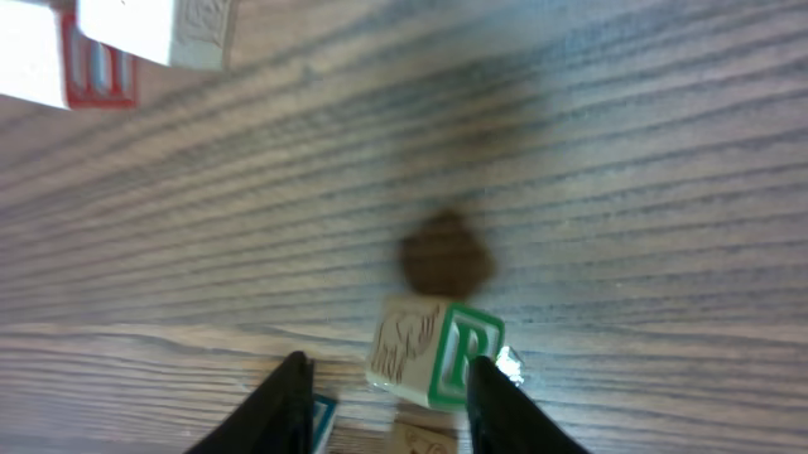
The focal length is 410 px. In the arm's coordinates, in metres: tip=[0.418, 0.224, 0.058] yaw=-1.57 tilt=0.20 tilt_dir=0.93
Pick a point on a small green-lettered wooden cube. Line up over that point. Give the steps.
Small green-lettered wooden cube: pixel (436, 357)
Where the gripper would land: (420, 296)
Error right in the image ≈ 0.006 m
Error up in the image ≈ -0.012 m
Image right, in the arm's axes = (cos(yaw), sin(yaw)) = (cos(-1.57), sin(-1.57)) = (0.001, -1.000)
Image up, in the arm's axes = (-sin(yaw), cos(yaw)) = (1.000, 0.001)
Move = error right · image right + error up · image up = 0.006 · (0.001, -1.000) + (-0.012) · (1.000, 0.001) = (-0.012, -0.006) m
Target = tip + move = (0.418, 0.224) + (-0.012, -0.006) = (0.406, 0.218) m
Length of the move = √((-0.012)² + (-0.006)²) = 0.013 m
Already lined up (within 0.02 m)? 0.013 < 0.02, so yes
